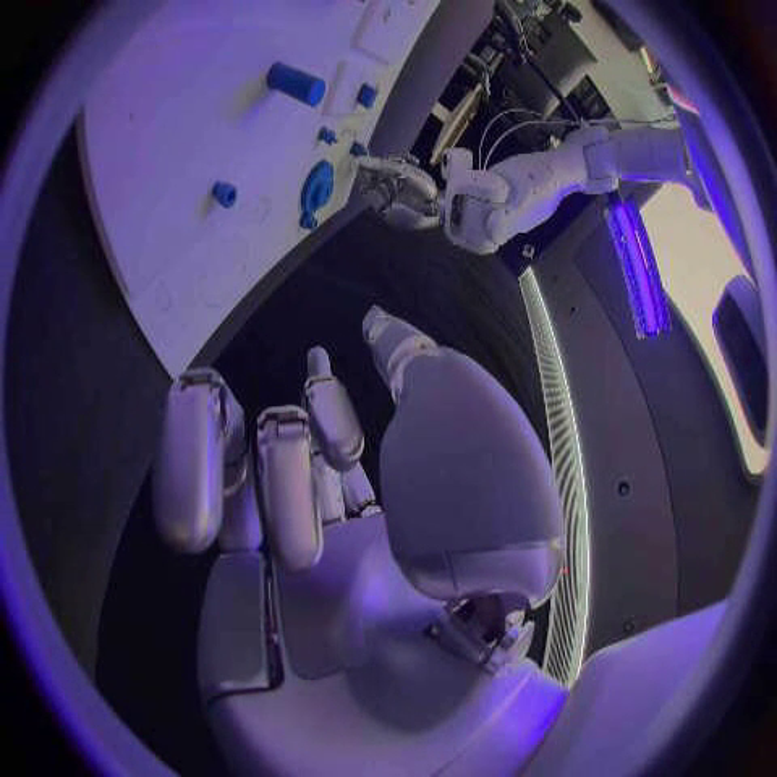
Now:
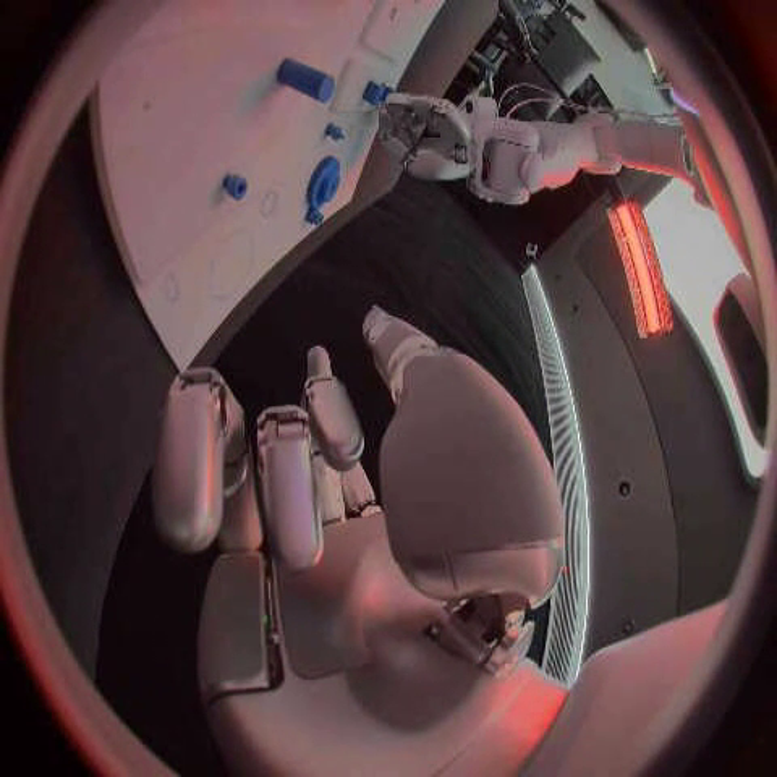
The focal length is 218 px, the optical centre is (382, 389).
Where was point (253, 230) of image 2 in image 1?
[246, 237]
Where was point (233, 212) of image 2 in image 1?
[225, 220]
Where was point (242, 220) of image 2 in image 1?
[234, 227]
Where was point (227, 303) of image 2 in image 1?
[221, 309]
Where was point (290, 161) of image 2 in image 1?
[283, 166]
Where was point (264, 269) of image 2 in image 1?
[258, 275]
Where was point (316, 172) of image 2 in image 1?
[310, 176]
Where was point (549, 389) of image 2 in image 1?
[547, 390]
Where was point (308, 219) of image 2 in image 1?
[302, 224]
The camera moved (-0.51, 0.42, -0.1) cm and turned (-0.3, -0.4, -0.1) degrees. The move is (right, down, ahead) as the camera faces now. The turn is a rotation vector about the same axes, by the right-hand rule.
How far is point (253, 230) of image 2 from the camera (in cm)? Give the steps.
In image 1: (246, 237)
Lens distortion: too large to triangulate
Depth by eye ~ 17.4 cm
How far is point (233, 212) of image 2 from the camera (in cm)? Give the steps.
In image 1: (225, 220)
Lens distortion: too large to triangulate
Depth by eye ~ 13.4 cm
